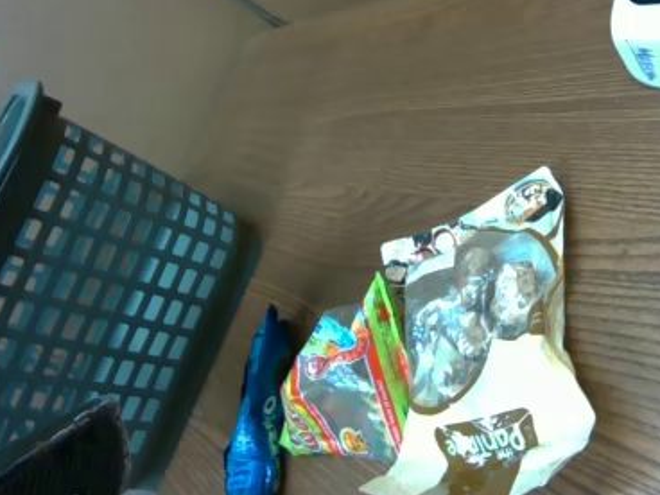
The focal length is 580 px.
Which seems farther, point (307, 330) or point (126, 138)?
point (126, 138)

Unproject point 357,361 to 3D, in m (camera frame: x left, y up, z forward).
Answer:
(-0.021, -0.080, 0.418)

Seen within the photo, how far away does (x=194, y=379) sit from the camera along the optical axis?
2.271ft

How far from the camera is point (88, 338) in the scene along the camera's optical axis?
61.0 cm

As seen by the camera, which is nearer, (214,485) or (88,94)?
(214,485)

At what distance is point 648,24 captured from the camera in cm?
31.8

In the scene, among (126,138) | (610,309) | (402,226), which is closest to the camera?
(610,309)

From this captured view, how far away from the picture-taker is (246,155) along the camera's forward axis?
0.85 m

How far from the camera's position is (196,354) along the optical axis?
0.69 meters

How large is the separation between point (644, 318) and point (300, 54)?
2.087 feet

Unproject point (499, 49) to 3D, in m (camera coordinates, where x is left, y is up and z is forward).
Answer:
(-0.153, 0.179, 0.501)

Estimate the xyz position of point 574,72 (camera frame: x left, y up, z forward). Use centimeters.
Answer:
(-18.9, 13.5, 42.4)

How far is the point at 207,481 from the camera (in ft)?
2.06

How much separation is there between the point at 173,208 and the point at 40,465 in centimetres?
57.3

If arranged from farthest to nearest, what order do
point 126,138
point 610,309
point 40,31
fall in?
point 126,138 → point 40,31 → point 610,309

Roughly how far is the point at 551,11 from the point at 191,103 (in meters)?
0.72

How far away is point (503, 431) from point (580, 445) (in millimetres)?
46

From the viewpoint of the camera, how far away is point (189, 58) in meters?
1.03

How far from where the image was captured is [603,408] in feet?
1.07

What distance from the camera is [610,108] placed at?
38.8 centimetres

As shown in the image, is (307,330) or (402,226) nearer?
(402,226)

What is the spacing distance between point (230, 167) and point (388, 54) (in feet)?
1.07

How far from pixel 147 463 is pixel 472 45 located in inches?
22.11
